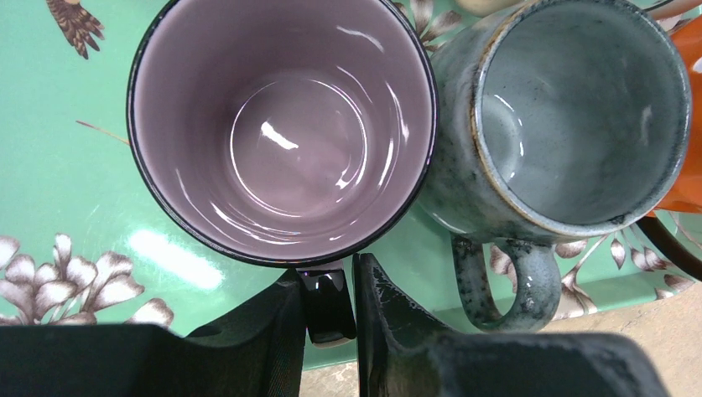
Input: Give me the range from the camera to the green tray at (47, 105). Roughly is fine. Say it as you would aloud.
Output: eighteen centimetres
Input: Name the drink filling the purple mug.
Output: The purple mug is empty, so there is no drink in it.
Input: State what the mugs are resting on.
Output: A green tray with a floral pattern
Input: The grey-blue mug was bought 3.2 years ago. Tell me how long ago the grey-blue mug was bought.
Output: The grey-blue mug was bought 3.2 years ago.
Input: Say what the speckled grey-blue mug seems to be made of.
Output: It seems to be made of glazed ceramic.
